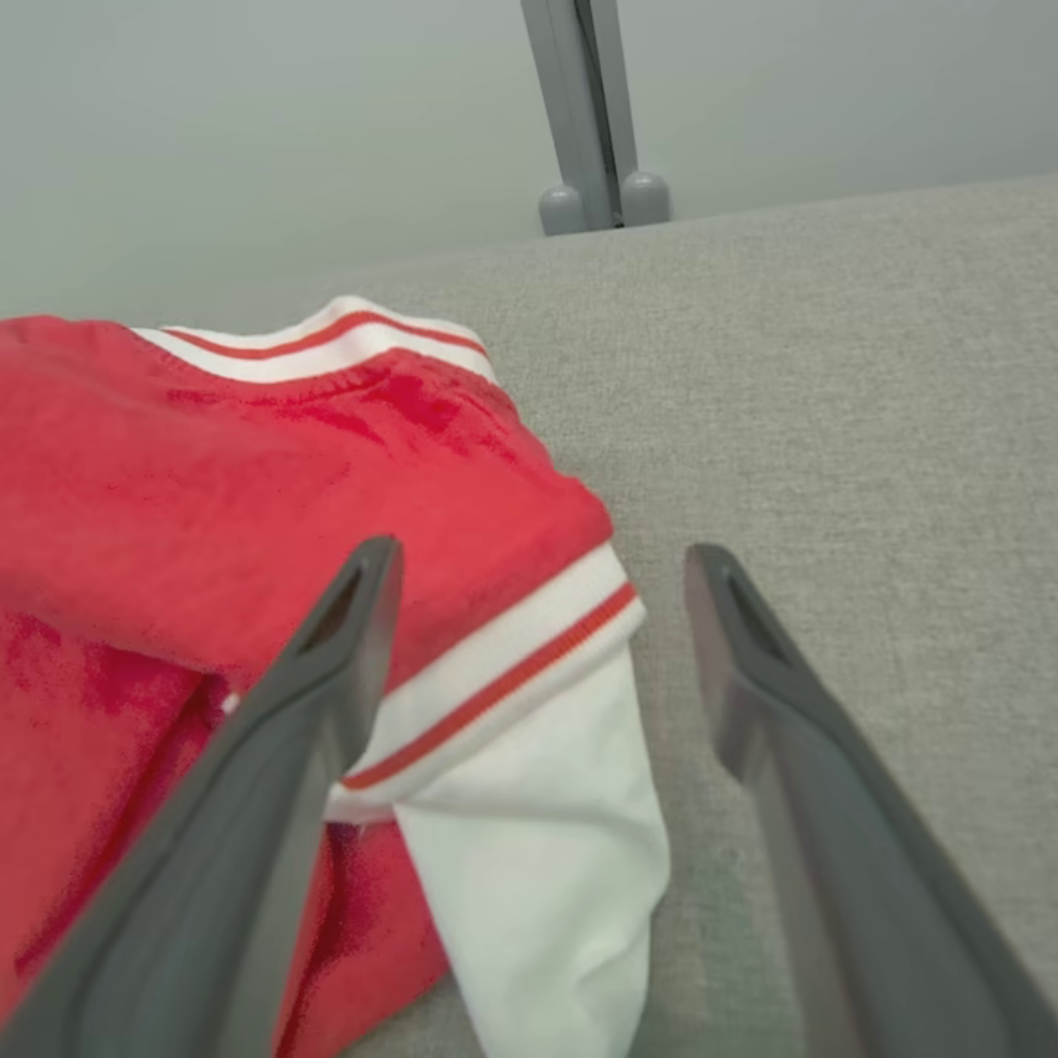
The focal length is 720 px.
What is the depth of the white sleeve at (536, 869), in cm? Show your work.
Physical span ≈ 4.5 cm
Edge pixels: (425, 892), (666, 843)
Apparent span = √((666 - 425)² + (892 - 843)²) = 246 px
Distance = focal length · physical span / apparent span = 720 · 4.5 / 246 = 13.2 cm
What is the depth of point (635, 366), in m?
0.262
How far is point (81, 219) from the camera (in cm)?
69.6
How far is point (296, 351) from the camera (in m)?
0.166
